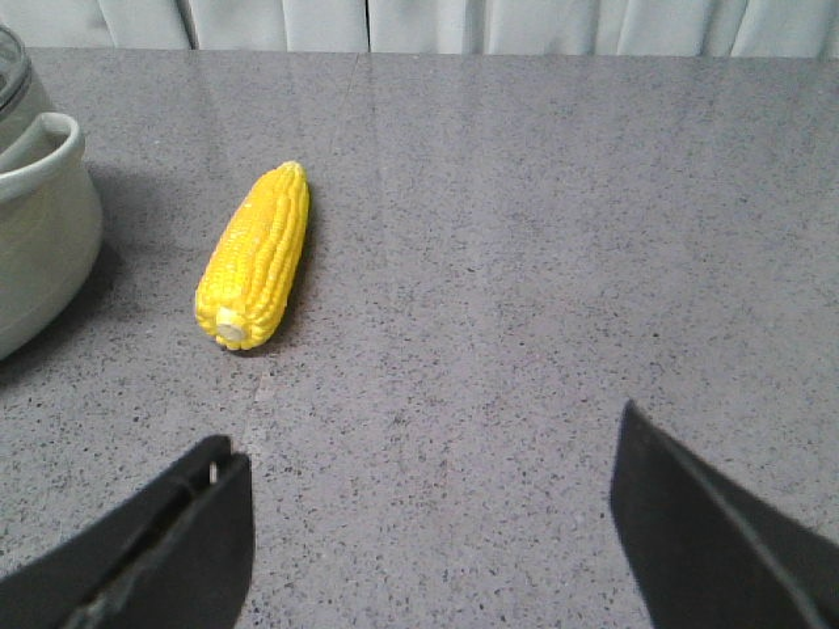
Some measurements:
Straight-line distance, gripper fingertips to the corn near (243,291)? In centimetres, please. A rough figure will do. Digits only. 28
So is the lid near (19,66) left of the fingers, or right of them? left
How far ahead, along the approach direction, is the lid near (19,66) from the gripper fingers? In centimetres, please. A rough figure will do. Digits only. 29
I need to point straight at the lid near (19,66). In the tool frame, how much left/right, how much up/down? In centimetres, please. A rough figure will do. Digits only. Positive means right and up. (-23, 7)
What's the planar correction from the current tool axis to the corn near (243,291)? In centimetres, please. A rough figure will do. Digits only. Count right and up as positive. (-10, -6)
